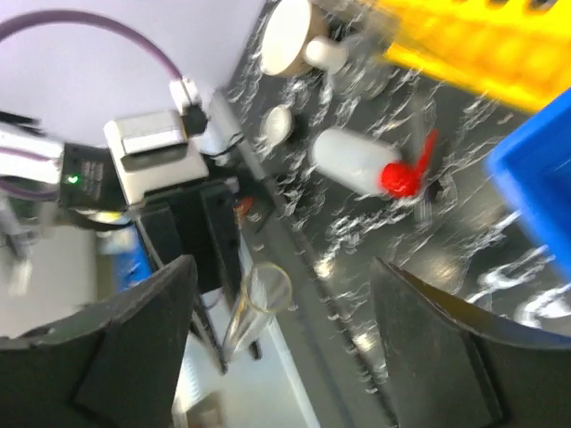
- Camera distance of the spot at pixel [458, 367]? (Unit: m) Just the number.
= 0.072
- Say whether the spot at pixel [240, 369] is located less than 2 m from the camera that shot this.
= Yep.
